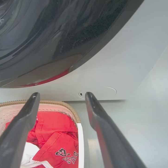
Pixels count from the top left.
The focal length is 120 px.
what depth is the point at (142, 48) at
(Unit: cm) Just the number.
22.5

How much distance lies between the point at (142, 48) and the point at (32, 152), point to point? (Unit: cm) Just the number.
34.8

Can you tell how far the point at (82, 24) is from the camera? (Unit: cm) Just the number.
14.9

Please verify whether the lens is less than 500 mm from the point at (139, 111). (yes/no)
yes

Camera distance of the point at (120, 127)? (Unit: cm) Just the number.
36.7

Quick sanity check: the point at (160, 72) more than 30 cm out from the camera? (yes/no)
yes

